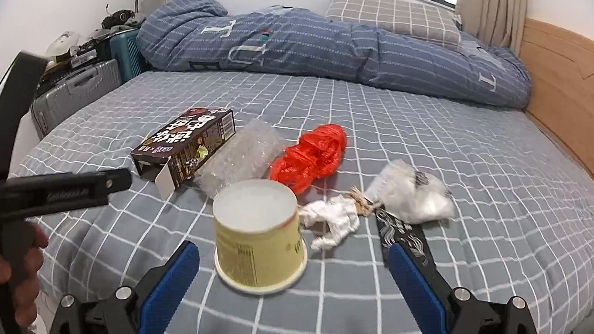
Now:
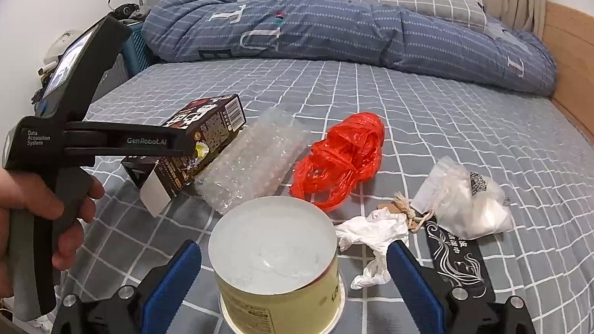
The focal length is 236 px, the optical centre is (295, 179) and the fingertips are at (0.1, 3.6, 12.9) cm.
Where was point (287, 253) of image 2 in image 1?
[261, 221]
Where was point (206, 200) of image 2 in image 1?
[203, 189]
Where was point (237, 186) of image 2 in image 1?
[227, 176]
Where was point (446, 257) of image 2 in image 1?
[391, 235]
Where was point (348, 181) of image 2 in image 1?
[310, 172]
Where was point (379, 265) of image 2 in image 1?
[333, 234]
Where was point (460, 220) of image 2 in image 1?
[405, 208]
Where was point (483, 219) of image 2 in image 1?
[425, 207]
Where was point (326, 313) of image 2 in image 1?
[292, 262]
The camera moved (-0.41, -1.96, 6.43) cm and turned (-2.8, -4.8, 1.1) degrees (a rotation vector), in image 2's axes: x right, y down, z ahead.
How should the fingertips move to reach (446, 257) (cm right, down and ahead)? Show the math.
Same point in image 1: (391, 235)
Lens distortion: too large to triangulate
Depth ≈ 16.0 cm
Right of the camera ≈ 12.6 cm
Down from the camera ≈ 6.5 cm
Offset = (right, down, depth) − fingertips = (12.6, 6.5, 16.0) − (0.1, 3.6, 12.9) = (12.5, 2.9, 3.1) cm
If I closed now, would that point be between the fingertips? no
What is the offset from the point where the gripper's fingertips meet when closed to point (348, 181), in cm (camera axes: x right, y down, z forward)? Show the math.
Same point in image 1: (310, 172)
Lens distortion: small
Corrected for the turn = (310, 172) rotated by (2.8, 4.8, -1.1) degrees = (330, 160)
Parallax in y = 160 − 181 = -21 px
Pixels from centre = 160 − 179 = -19 px
Depth = (focal length × move down − pixels from centre × move ahead) / parallax = (236 × (-1.96) − (-19) × 6.43) / (-21) = (-462.56 − (-122.17)) / (-21) = -340.39 / (-21) = 16.2 cm
Right of the camera = (x − centre x) × depth / focal length = (348 − 295) × 16.2 / 236 = 3.6 cm
Down from the camera = (y − centre y) × depth / focal length = (181 − 179) × 16.2 / 236 = 0.1 cm
Offset = (right, down, depth) − fingertips = (3.6, 0.1, 16.2) − (0.1, 3.6, 12.9) = (3.5, -3.5, 3.3) cm
If I closed now, would that point be between the fingertips? no
